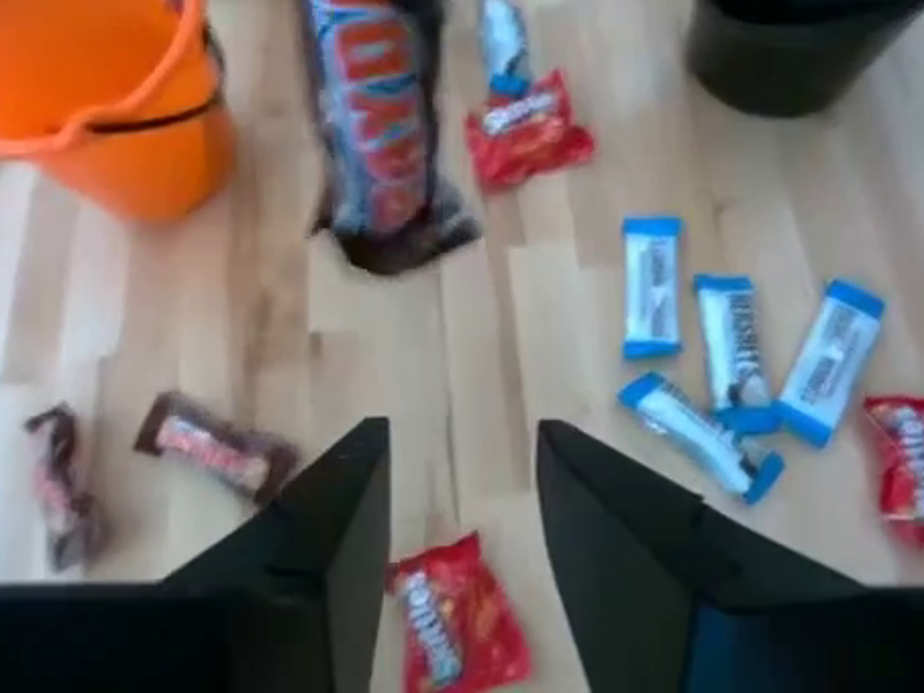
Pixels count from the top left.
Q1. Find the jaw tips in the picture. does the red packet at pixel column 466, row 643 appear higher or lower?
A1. Lower.

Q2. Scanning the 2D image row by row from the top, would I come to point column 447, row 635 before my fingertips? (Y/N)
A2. N.

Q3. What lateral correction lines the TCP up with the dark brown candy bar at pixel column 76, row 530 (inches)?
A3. 8 in to the left.

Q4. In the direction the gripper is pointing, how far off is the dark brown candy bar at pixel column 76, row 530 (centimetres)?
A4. ~22 cm.

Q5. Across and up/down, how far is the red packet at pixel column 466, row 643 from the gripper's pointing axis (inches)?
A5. 1 in to the right / 8 in down.

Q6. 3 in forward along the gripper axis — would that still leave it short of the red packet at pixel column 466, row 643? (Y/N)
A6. Y.

